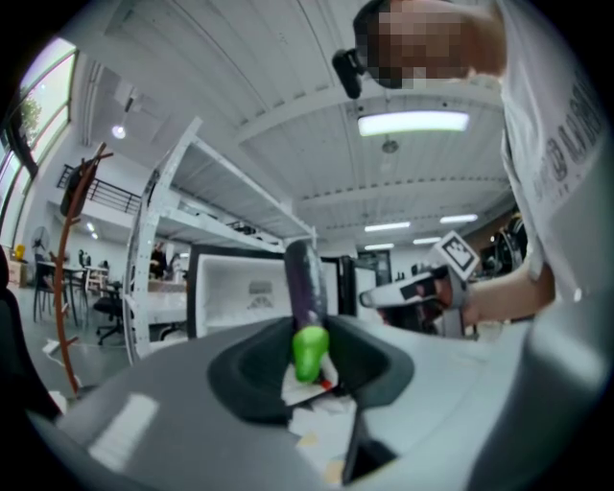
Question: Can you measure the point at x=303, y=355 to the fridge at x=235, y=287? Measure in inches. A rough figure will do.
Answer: 18

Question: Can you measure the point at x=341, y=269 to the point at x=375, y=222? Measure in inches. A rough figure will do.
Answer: 159

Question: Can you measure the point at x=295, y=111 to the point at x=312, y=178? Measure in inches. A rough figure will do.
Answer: 52

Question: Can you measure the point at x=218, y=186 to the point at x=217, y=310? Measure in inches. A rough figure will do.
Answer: 36

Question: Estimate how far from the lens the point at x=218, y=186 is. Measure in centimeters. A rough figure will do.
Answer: 94

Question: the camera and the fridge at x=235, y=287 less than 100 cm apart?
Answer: yep

